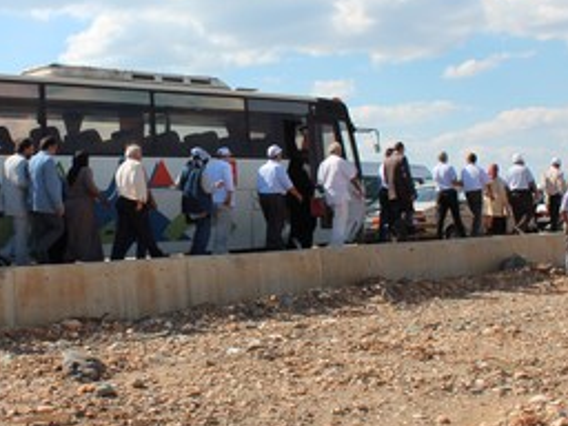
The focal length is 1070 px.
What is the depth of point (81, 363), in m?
8.79
